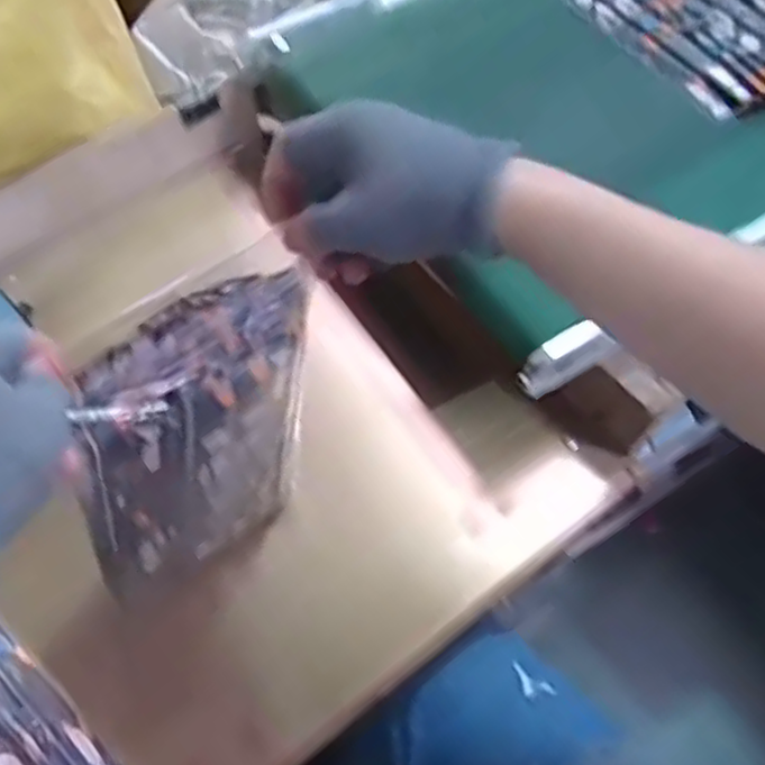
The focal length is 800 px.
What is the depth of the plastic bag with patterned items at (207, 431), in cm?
47.2
